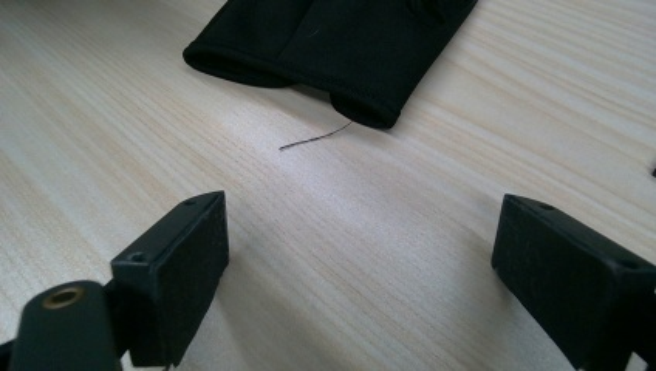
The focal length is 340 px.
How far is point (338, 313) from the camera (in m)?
0.096
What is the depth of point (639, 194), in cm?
11.3
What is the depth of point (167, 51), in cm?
14.8
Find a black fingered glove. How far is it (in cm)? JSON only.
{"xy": [356, 48], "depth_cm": 13.0}
